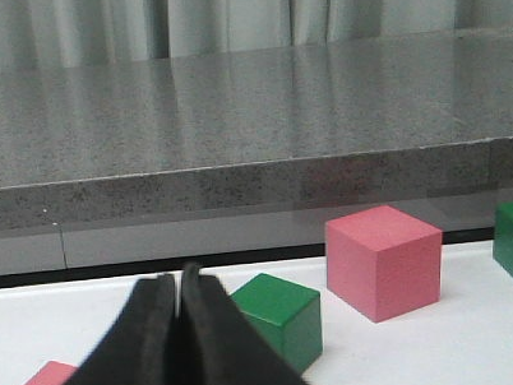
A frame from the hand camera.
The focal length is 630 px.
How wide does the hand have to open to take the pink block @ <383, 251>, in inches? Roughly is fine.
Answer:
3 inches.
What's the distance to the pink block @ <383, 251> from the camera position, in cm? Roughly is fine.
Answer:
44 centimeters.
